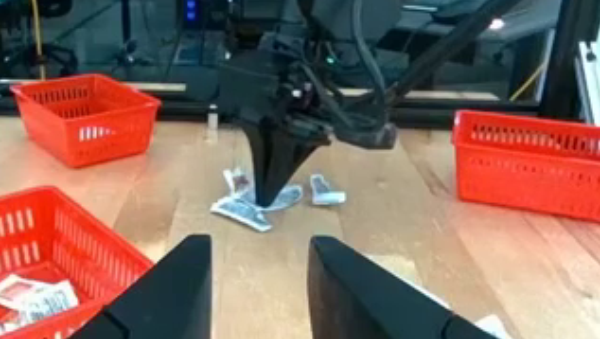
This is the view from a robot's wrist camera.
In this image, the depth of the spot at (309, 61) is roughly 49.3 centimeters.
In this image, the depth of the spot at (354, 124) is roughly 48.7 centimeters.
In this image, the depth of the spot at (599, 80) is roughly 72.7 centimeters.
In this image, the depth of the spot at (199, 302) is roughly 7.8 centimeters.
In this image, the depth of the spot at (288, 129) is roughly 51.0 centimeters.
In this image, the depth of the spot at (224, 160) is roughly 64.3 centimeters.
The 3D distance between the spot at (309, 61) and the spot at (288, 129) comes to 5.8 centimeters.
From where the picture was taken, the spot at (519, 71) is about 110.7 centimeters away.
